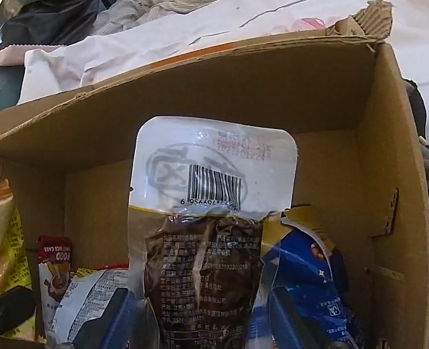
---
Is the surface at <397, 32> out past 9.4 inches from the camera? yes
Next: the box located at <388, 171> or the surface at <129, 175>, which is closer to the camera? The box located at <388, 171> is nearer.
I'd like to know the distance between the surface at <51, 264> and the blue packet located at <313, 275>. Roughly 8.3 inches in a straight line.
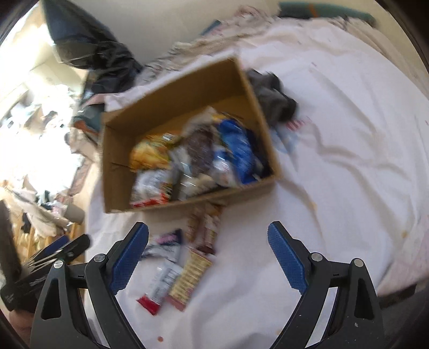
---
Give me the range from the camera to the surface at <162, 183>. That's 10.1 inches.
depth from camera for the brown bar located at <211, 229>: Looks like 9.4 inches.
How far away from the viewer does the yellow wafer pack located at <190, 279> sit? Maybe 8.0 inches.
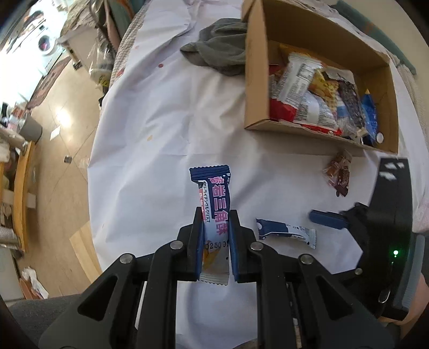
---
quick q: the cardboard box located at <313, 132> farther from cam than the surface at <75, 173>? no
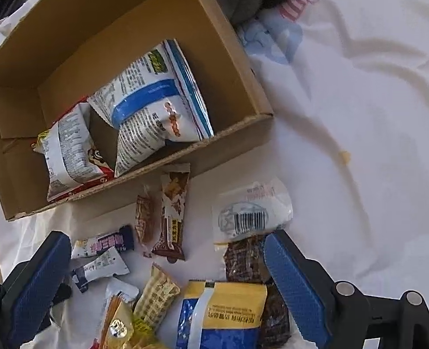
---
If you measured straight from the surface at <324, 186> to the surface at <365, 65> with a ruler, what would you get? I'd say 4.2 inches.
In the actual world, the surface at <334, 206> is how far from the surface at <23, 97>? Roughly 14.9 inches in a straight line.
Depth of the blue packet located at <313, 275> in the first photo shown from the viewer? Roughly 4.9 inches.
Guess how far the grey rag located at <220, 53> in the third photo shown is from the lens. 9.2 inches.
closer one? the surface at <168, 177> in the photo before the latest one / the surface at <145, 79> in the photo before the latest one The surface at <168, 177> in the photo before the latest one is the nearer one.
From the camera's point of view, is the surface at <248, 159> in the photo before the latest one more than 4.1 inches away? yes
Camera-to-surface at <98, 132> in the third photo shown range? Around 8.1 inches.
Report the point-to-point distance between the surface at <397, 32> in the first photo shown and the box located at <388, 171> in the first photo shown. 14.0 inches or so.
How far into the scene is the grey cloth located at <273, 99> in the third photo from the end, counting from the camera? The camera is 10.0 inches from the grey cloth located at <273, 99> in the third photo from the end.
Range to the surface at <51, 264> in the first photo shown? 8.3 inches or so.
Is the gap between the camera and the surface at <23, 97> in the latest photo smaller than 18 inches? yes
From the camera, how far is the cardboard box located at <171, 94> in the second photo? Looks like 9.8 inches.
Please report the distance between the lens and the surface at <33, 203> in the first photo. 8.8 inches from the camera.
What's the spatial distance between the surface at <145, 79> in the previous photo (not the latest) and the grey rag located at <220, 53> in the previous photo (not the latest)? ~5.5 inches
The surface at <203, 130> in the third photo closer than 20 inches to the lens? yes
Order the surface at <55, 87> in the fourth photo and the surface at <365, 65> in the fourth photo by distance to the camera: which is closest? It looks like the surface at <365, 65> in the fourth photo is nearer.
